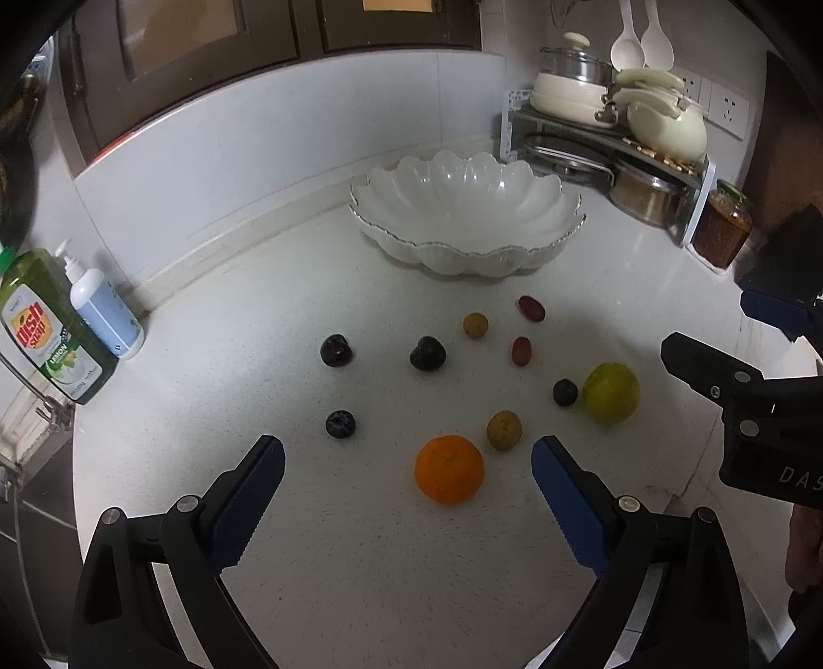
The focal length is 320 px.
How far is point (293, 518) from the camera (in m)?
0.193
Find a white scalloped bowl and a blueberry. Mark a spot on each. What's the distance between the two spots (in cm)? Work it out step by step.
White scalloped bowl: at (452, 214), depth ≈ 40.6 cm
Blueberry: at (335, 351), depth ≈ 25.9 cm
Gap in the image plane ≈ 22.4 cm
Depth gap = 40.6 - 25.9 = 14.7 cm
Distance = √(gap in the image plane² + depth gap²) = √(22.4² + 14.7²) = 26.8 cm
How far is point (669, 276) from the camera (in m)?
0.324
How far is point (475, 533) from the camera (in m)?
0.180
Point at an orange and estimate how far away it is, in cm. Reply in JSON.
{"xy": [450, 463], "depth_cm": 18.0}
